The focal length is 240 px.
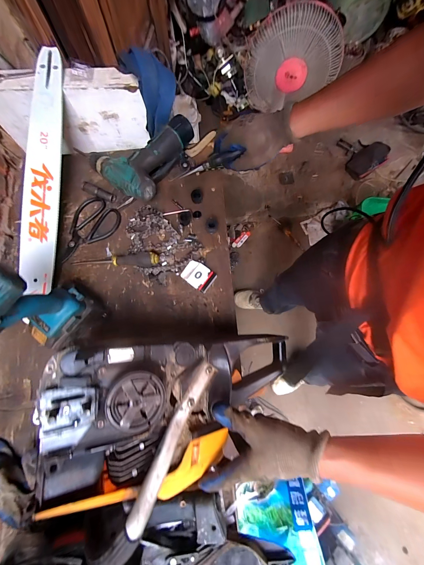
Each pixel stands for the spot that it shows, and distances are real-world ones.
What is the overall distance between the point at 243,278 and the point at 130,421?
45.08 inches

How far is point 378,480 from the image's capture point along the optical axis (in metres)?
0.265

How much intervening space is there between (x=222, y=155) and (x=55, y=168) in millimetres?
337

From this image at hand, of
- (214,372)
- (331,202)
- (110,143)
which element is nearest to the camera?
(214,372)

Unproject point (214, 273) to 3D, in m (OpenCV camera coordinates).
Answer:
(0.004, -0.018, 0.498)

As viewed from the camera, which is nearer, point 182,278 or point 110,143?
point 182,278

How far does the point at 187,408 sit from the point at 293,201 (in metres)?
1.371

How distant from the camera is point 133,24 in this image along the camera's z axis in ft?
3.079

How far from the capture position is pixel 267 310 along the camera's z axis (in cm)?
119.5

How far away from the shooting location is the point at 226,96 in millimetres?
1530

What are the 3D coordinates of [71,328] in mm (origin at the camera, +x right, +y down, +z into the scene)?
(-250, 83, 430)

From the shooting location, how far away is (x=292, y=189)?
1428 millimetres

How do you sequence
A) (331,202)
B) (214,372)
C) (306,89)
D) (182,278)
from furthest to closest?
1. (331,202)
2. (306,89)
3. (182,278)
4. (214,372)

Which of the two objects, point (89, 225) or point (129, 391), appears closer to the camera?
point (129, 391)

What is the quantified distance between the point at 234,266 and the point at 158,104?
0.964 meters

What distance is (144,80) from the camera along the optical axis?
458 millimetres

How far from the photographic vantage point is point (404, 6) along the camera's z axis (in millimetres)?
1375

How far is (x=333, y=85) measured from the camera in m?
0.359

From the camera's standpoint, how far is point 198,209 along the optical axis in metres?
0.537

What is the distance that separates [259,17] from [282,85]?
81.0 cm

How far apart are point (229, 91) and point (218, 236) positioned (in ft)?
4.892

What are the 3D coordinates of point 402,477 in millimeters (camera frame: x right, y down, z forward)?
(206, 210, 260)

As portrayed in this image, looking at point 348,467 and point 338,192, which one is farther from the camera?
point 338,192
